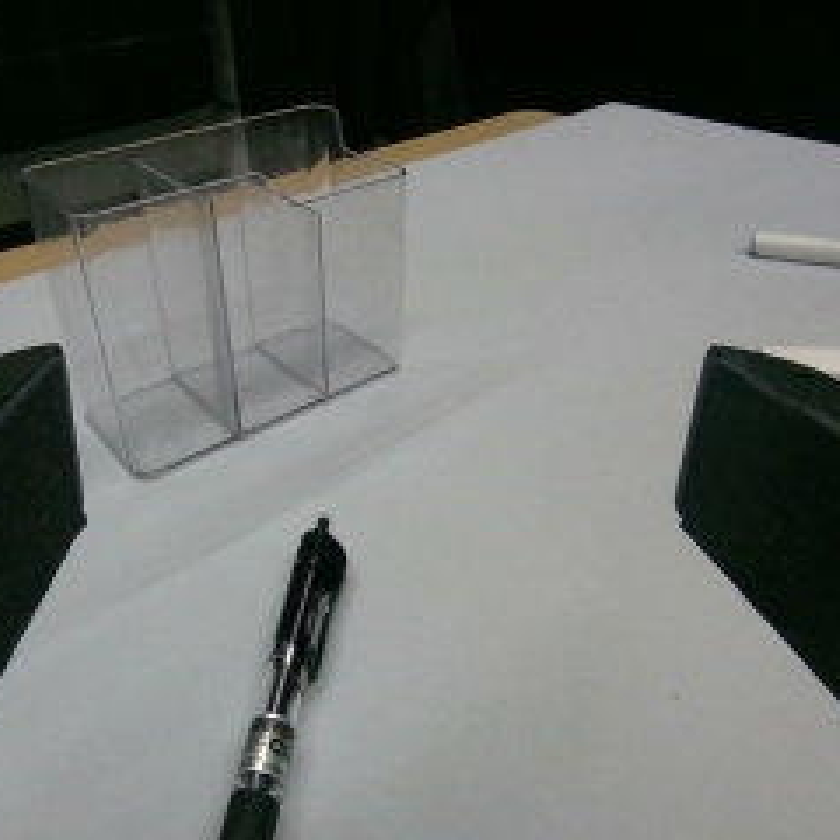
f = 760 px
Turning the picture 90 degrees clockwise into portrait, which half would hold the organizer @ x=218, y=229, the bottom or top?
[1] bottom
[2] top
[2] top
If you stood in front of the camera looking at it, would the organizer @ x=218, y=229 be on your left?
[1] yes
[2] no
[2] no
